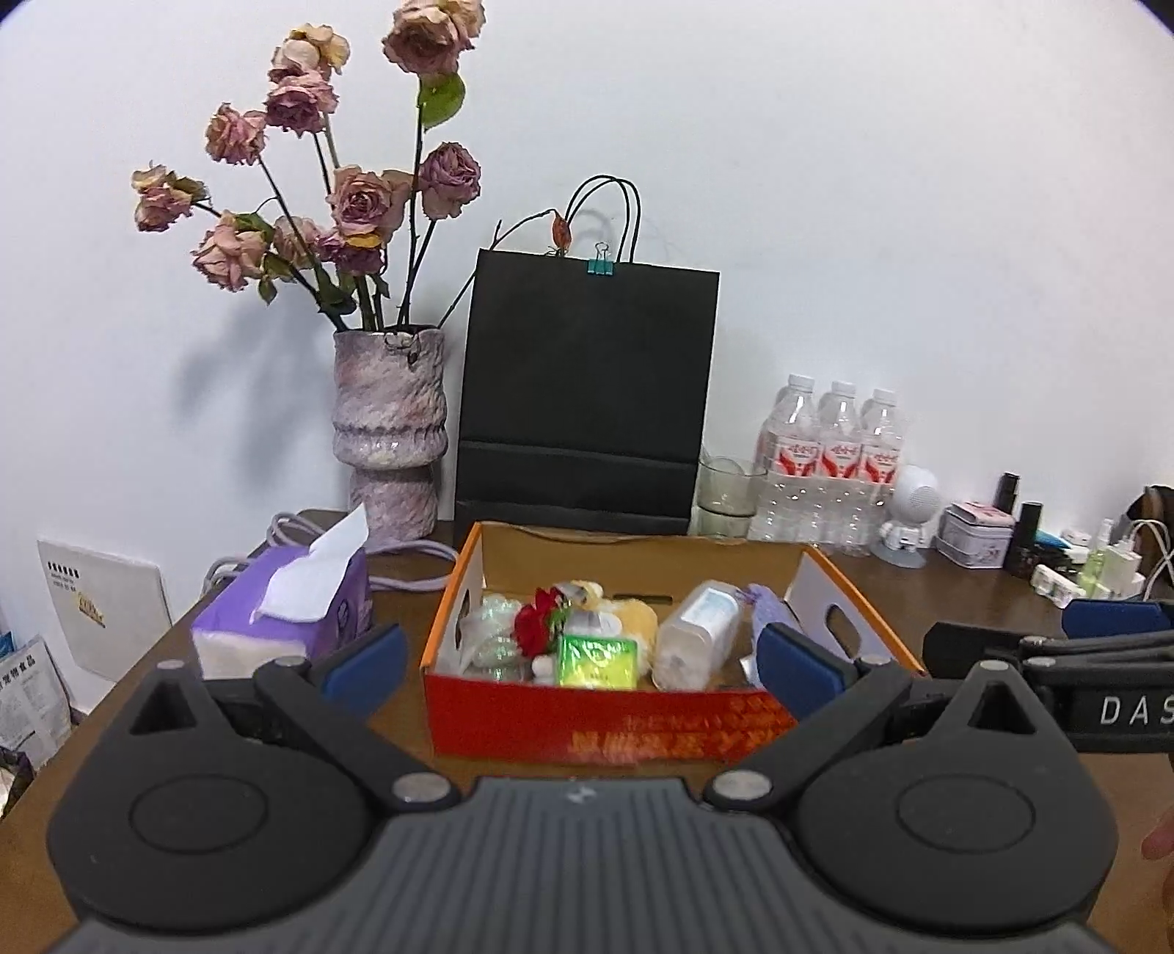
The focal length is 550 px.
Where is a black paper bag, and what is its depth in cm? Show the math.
Position in the image: (584, 397)
Edge pixels: (462, 393), (703, 418)
Apparent size = √((703 − 462)² + (418 − 393)²) = 242 px
True size ≈ 24.4 cm
Depth = focal length × true size ÷ apparent size = 550 × 24.4 ÷ 242 = 55.5 cm
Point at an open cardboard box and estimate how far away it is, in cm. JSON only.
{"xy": [610, 723], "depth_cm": 29.6}
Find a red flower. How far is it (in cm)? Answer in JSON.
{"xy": [540, 624], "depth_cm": 35.2}
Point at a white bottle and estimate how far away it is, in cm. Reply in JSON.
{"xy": [698, 639], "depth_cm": 36.2}
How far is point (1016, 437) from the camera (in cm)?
67.0
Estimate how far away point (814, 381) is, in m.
0.649
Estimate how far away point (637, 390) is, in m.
0.542
